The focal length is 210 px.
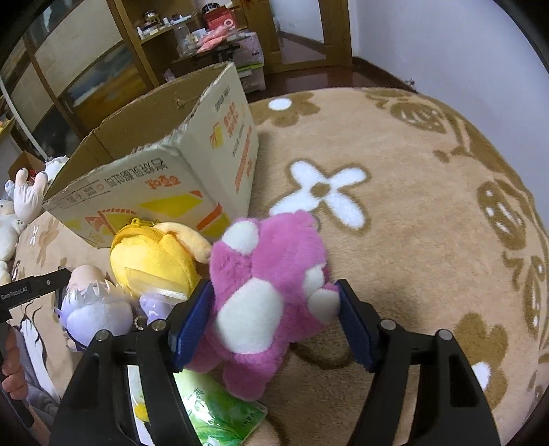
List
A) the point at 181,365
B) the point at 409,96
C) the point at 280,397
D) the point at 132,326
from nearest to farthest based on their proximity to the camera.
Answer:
the point at 181,365 → the point at 280,397 → the point at 132,326 → the point at 409,96

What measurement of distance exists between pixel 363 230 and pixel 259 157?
140 millimetres

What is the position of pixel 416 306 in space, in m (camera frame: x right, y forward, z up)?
(0.103, 0.120, -0.057)

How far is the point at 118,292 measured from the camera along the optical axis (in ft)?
0.414

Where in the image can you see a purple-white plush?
(92, 308)

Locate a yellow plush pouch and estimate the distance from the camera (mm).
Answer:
[154, 257], 130 mm

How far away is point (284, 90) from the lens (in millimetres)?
1271

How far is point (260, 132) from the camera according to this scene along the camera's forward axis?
0.842ft

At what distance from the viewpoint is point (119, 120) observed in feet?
0.661

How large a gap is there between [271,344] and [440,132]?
313 mm

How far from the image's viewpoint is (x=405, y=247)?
0.143 meters

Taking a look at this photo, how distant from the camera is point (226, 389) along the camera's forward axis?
102 mm

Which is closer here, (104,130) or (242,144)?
(242,144)

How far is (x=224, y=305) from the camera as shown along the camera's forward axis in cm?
9.9

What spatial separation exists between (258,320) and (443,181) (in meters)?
0.213

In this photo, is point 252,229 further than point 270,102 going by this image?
No

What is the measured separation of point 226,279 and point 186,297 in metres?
0.049

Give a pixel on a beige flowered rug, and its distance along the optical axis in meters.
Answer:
(428, 223), 0.146 meters

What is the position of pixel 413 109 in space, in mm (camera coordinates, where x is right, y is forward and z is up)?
(211, 232, 179)

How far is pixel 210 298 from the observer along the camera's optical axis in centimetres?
10.1

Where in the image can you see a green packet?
(219, 412)
